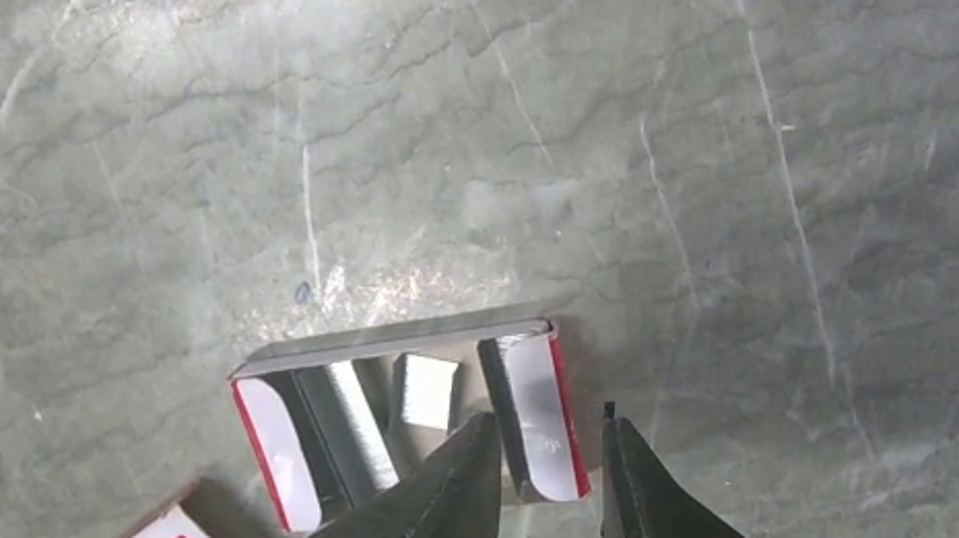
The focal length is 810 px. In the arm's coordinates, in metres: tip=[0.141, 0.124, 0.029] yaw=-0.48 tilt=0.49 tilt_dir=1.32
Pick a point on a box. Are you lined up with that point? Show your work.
Box: at (345, 411)
Where the gripper would land: (561, 398)
Offset right in the picture ≈ -0.049 m
Offset up in the picture ≈ -0.008 m
Picture right, in the arm's axes = (cos(yaw), sin(yaw)) = (cos(-0.48), sin(-0.48)) = (0.887, -0.462)
Picture up, in the arm's axes = (-sin(yaw), cos(yaw)) = (0.462, 0.887)
Move = offset right * picture right + offset up * picture up = -0.049 * (0.887, -0.462) + (-0.008) * (0.462, 0.887) = (-0.047, 0.016) m
Target = tip + move = (0.141, 0.124) + (-0.047, 0.016) = (0.094, 0.140) m
Distance to move = sqrt((-0.047)^2 + 0.016^2) = 0.050 m
Lined up (within 0.02 m)? 0.050 >= 0.02, so no
